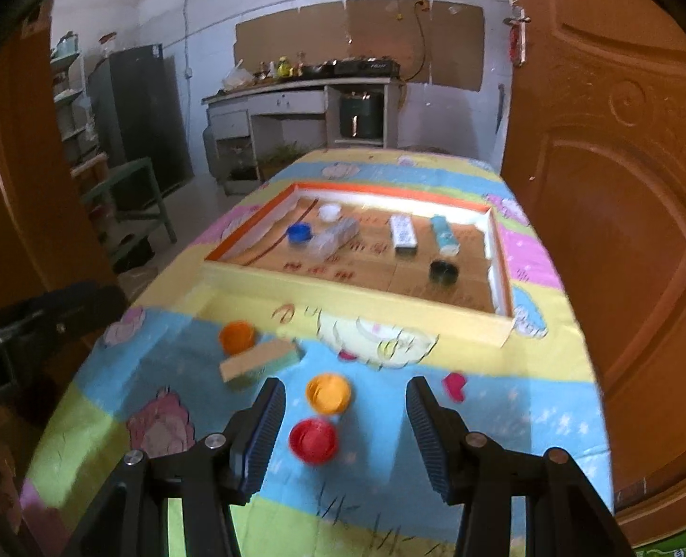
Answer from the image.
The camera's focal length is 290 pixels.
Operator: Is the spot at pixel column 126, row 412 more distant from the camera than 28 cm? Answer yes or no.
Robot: No
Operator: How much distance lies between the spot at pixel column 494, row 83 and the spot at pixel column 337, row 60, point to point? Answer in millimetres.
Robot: About 1042 mm.
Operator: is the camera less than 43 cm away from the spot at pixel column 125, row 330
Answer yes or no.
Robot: Yes
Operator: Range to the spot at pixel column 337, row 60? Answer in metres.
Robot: I'd say 1.575 m.
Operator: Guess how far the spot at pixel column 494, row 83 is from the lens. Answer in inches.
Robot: Around 54.3 in.
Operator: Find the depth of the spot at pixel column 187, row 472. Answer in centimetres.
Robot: The spot at pixel column 187, row 472 sits about 5.5 cm away.
